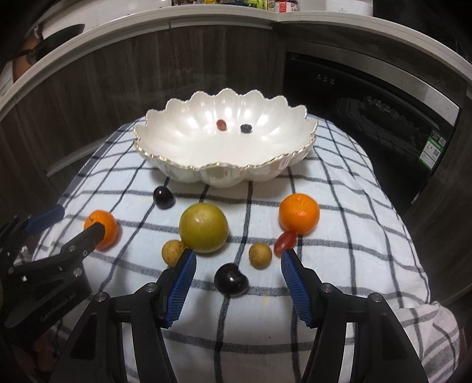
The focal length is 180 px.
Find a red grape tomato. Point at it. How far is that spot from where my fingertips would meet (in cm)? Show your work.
Where the fingertips would meet: at (240, 253), depth ≈ 12.9 cm
Red grape tomato: at (285, 242), depth ≈ 16.9 cm
Ahead = object depth − fingertip depth = 16.9 − 12.9 = 4.0 cm
Right of the fingertips ≈ 4.4 cm
Down from the fingertips ≈ 0.1 cm
Straight-line distance = √(ahead² + right² + down²) = √(4.0² + 4.4² + 0.1²) = 5.9 cm
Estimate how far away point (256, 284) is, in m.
0.15
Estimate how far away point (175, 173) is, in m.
0.18
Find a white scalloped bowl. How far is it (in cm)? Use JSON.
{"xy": [183, 173], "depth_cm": 18.5}
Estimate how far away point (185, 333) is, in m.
0.12
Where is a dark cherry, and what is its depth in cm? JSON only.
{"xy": [231, 279], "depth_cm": 13.7}
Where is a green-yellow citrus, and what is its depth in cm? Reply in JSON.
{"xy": [203, 227], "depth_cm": 15.2}
